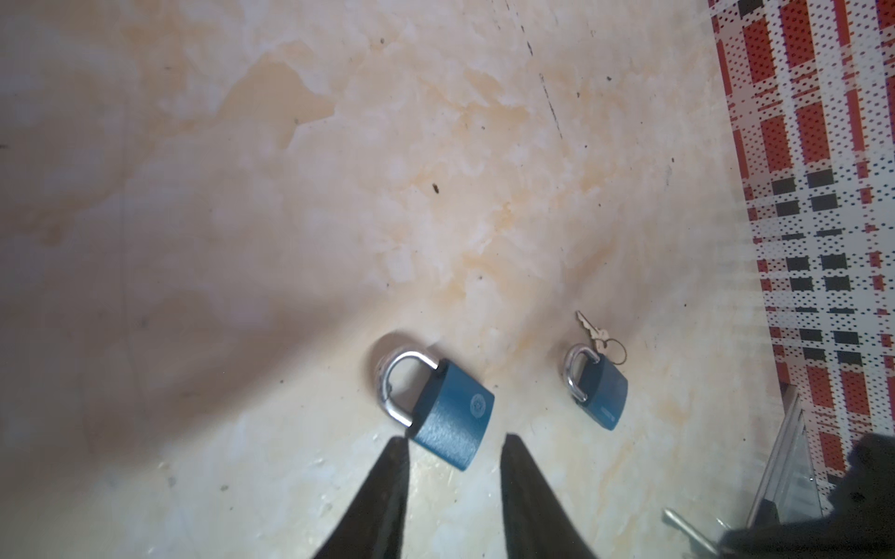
### How far is it, along the gripper's heading, from the fingertips to the dark blue padlock at (601, 389)? Tell me briefly.
Around 0.09m forward.

### Is the dark blue padlock at (601, 389) positioned to the left or right of the gripper in this frame? Answer in a sentence.
I'm going with right.

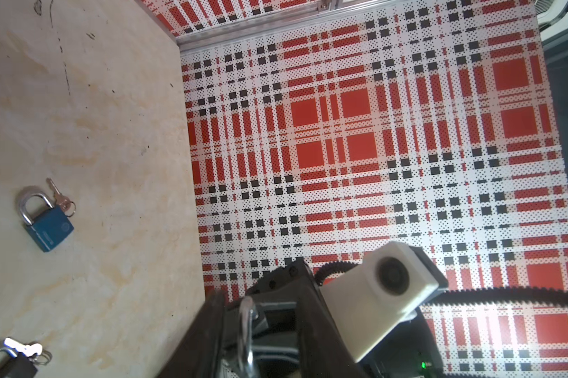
### How far is it, along the gripper's heading, from the fingertips to the big blue padlock at (49, 227)? Tell me briefly.
Around 0.15m forward.

### Is the small key at (63, 200) positioned to the left or right of the gripper in this frame? Answer in a sentence.
I'm going with left.

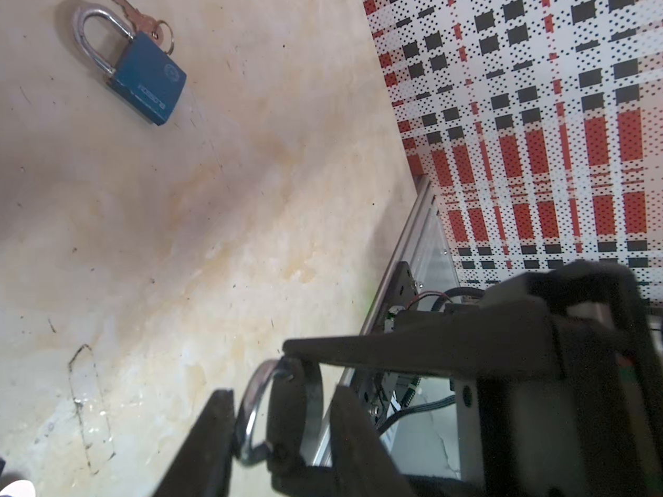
### How far is it, along the gripper's heading, from the fingertips to the blue padlock at (146, 77)? Tell me briefly.
Around 0.15m forward.

### Is the blue padlock at (146, 77) positioned to the left or right of the gripper in this frame? Answer in a sentence.
I'm going with left.

